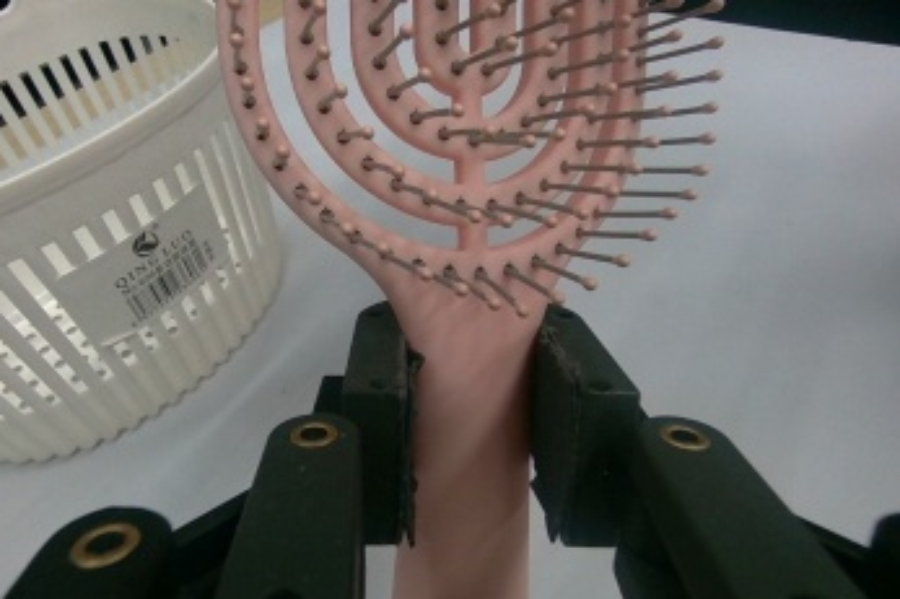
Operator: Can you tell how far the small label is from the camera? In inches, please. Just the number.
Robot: 6.2
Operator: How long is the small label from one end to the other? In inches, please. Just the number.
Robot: 1.9
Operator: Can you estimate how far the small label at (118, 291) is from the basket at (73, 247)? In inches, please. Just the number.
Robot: 0.7
